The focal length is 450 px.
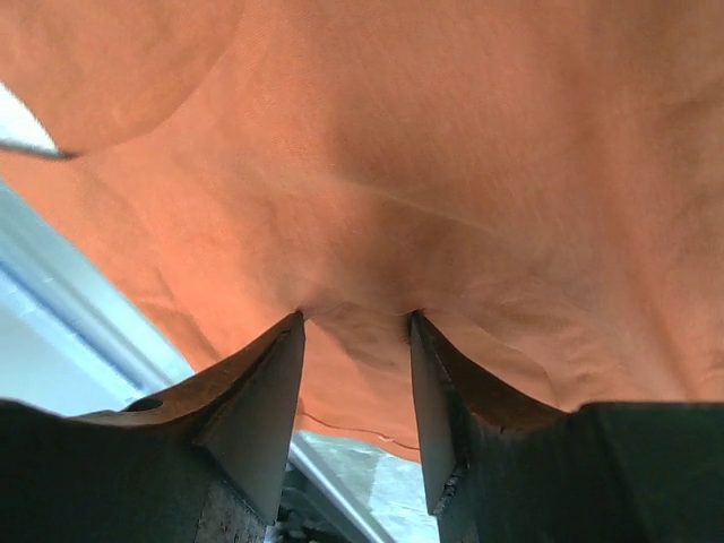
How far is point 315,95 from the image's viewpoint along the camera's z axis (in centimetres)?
10.3

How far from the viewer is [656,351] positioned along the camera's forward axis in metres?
0.134

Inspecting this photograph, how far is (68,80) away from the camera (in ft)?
0.377

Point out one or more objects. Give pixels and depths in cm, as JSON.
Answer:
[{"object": "orange cloth", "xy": [396, 147], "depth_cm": 10.7}]

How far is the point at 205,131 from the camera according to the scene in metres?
0.117

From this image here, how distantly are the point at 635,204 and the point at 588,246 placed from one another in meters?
0.015

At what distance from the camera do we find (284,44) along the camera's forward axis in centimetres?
9.7

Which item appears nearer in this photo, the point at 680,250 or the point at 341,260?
the point at 680,250

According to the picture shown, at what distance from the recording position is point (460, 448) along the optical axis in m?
0.068

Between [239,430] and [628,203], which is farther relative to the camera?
[628,203]

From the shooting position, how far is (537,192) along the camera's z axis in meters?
0.107

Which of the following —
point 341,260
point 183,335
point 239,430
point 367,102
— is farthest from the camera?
point 183,335

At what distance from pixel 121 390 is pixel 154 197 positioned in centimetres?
15.2

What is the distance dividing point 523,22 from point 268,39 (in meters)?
0.053

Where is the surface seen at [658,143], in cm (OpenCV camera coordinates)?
(6.0, -2.6, 9.2)

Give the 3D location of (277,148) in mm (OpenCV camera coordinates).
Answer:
(-24, -31, 116)

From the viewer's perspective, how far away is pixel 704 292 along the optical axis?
0.115m

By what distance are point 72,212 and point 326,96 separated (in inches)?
4.16
